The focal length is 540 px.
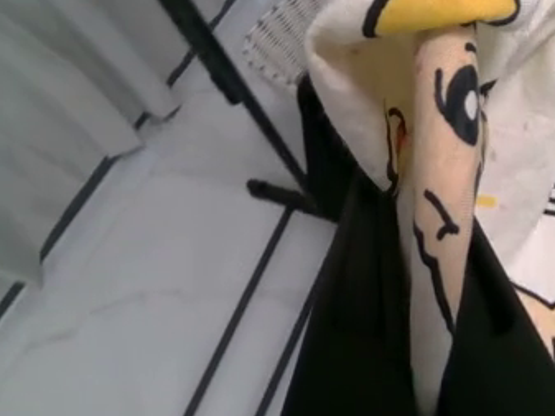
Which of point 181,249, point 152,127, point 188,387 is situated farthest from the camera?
point 152,127

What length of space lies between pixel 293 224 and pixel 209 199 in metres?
0.243

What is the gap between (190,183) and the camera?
1.403m

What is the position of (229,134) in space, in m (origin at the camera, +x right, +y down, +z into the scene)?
(-0.120, -0.195, 1.433)

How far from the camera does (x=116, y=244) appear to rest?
1396mm

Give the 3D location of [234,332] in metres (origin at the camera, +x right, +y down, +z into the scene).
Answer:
(-0.085, 0.266, 1.172)

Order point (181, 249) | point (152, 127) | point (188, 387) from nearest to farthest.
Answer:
1. point (188, 387)
2. point (181, 249)
3. point (152, 127)

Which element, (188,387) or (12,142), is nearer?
(188,387)

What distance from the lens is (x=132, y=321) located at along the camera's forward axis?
1.277 meters

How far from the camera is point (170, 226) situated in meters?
1.365

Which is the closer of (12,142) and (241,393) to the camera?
(241,393)

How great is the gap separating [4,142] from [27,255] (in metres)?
0.280

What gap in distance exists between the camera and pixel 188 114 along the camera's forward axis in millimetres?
1517

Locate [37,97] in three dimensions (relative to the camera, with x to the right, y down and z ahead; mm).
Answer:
(-551, -258, 1314)

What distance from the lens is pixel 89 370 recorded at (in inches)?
49.60

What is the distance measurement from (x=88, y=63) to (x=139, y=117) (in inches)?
9.08

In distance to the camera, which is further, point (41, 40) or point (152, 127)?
point (152, 127)

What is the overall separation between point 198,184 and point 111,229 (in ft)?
0.810

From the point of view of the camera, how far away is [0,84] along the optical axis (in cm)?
123.8

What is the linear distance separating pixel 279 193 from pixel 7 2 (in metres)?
0.688

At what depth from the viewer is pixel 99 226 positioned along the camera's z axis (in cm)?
144.0

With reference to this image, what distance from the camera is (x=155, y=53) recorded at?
4.906 feet

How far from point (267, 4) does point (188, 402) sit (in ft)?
3.760
